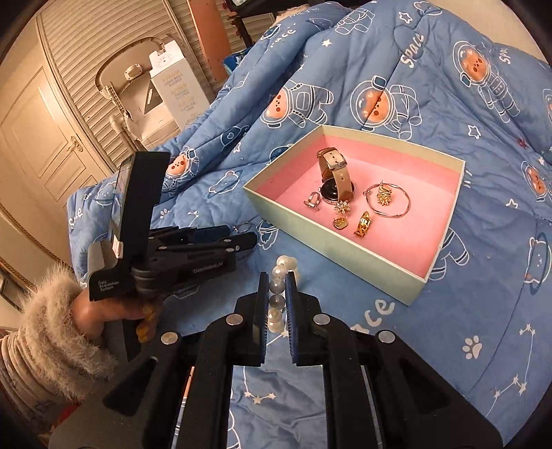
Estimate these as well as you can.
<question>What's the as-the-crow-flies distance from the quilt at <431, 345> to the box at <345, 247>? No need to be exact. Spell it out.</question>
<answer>one hundred nine millimetres</answer>
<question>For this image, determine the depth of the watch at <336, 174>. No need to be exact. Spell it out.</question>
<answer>two hundred millimetres</answer>
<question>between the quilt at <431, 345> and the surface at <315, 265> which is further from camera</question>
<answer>the surface at <315, 265></answer>
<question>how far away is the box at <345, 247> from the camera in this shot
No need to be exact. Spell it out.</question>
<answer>one hundred fifty-two millimetres</answer>
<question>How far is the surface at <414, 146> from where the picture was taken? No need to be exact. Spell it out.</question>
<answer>one hundred eighty-seven millimetres</answer>
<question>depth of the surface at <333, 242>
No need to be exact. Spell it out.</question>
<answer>one hundred sixty-three millimetres</answer>
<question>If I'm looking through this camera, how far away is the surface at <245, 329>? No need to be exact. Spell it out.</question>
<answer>seventy-seven millimetres</answer>
